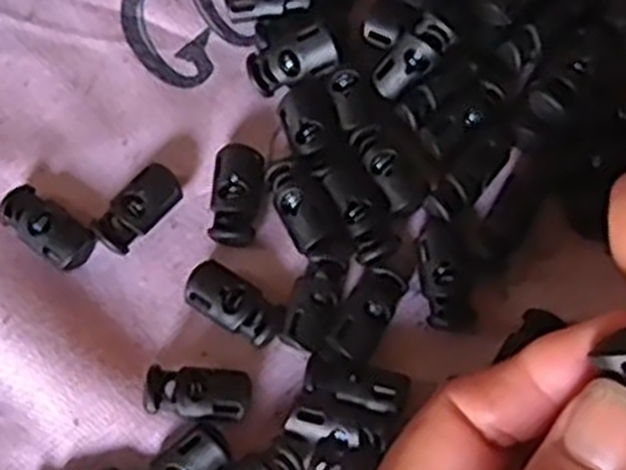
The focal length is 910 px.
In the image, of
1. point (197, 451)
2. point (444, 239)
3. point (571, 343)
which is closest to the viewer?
point (571, 343)

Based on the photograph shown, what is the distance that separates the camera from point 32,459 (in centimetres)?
23.9

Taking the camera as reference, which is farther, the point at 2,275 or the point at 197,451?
the point at 2,275

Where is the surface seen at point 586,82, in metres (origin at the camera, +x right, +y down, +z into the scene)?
(0.075, -0.042, 0.256)

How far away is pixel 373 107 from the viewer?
26.8 cm

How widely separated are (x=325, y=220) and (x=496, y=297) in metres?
0.052

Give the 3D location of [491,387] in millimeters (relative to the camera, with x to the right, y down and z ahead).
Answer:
(39, 33, 199)

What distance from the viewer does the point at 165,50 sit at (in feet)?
0.924

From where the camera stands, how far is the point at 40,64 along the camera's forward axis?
0.280 metres

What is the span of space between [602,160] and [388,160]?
2.36 inches

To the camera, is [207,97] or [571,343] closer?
[571,343]

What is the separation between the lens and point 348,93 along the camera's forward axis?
26.8 centimetres

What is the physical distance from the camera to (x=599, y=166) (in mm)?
260

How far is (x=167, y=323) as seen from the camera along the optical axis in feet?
0.828

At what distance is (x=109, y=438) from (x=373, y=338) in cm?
7.5

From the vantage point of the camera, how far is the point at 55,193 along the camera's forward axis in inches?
10.40

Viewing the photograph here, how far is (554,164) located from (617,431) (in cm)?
10.0

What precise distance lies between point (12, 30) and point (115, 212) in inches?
2.95

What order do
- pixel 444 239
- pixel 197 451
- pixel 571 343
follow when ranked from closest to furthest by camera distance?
1. pixel 571 343
2. pixel 197 451
3. pixel 444 239

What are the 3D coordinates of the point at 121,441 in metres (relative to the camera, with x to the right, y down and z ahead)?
(-0.051, 0.055, 0.239)

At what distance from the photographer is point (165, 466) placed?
0.760 feet

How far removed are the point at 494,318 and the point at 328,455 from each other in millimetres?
60

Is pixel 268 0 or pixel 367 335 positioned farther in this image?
pixel 268 0
